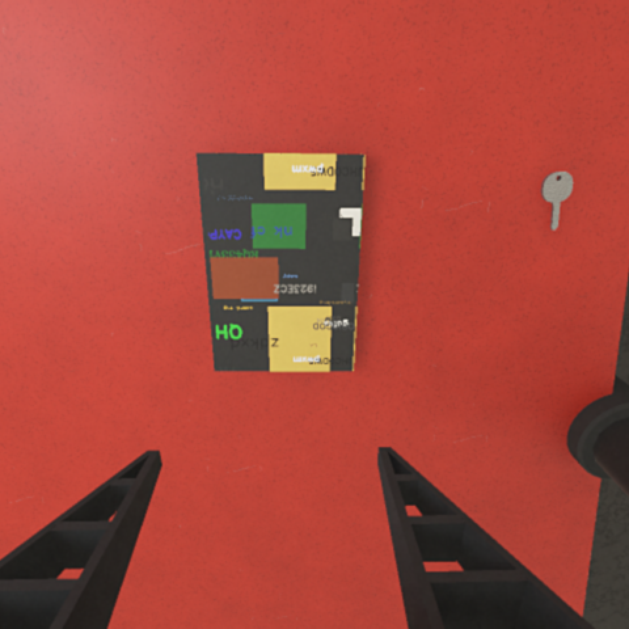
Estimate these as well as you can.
How far is the key at x=556, y=193 laterally from where the fingertips are? -> Right: 208 mm
Could you tell me the side and height adjustment to line the gripper up with point x=606, y=74? -> Right: 228 mm and up: 119 mm
How much do I need to move up or down, in my own frame, to center the gripper on the key at x=556, y=193? -> Up: 37 mm
From the wrist camera view, is point x=119, y=71 on the gripper's left side? -> Yes
What's the move from fingertips to point x=214, y=569, per gripper axis? -> Left: 93 mm, down: 372 mm and forward: 225 mm
